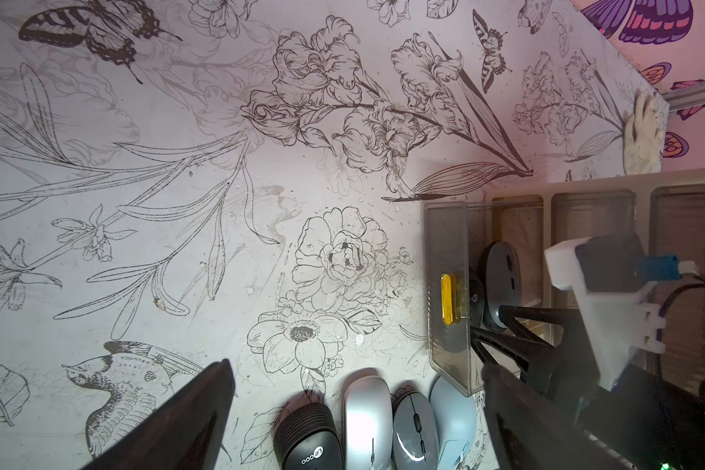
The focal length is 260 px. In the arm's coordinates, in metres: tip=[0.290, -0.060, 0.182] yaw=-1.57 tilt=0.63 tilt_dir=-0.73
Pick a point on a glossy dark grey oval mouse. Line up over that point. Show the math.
Glossy dark grey oval mouse: at (416, 434)
Going straight down, the gripper lands at: (278, 285)
Offset right in the image ≈ 0.146 m
Offset up in the image ≈ -0.168 m
Image right, in the arm's axes = (cos(yaw), sin(yaw)) = (cos(-1.57), sin(-1.57)) = (0.001, -1.000)
Image up, in the arm's axes = (-sin(yaw), cos(yaw)) = (1.000, 0.001)
Move = offset right × image right + offset up × image up = 0.146 × (0.001, -1.000) + (-0.168) × (1.000, 0.001) = (-0.168, -0.146) m
Goal = tip + move = (0.290, -0.060) + (-0.168, -0.146) = (0.122, -0.206) m
Distance to move = √((-0.168)² + (-0.146)²) = 0.223 m
Lined up before the move (within 0.02 m)? 0.223 ≥ 0.02, so no
